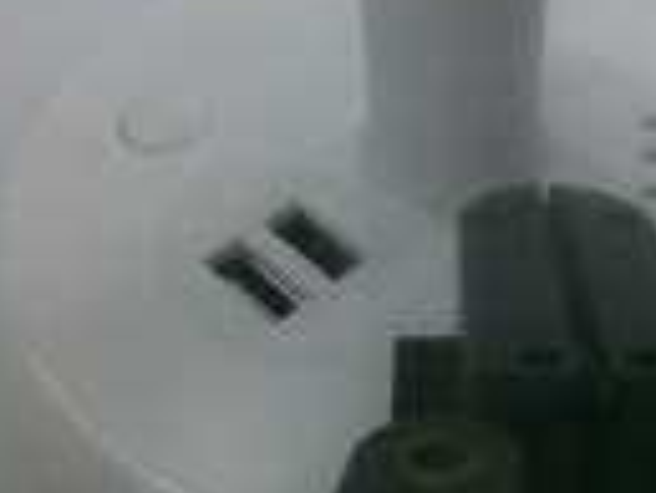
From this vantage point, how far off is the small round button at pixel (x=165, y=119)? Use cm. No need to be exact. roughly 15 cm
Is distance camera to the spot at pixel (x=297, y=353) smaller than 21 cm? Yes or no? yes
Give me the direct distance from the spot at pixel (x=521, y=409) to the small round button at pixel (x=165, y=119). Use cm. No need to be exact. roughly 8 cm
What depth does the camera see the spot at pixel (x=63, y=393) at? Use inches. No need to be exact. roughly 5 in
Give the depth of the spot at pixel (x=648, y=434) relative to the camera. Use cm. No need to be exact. roughly 8 cm
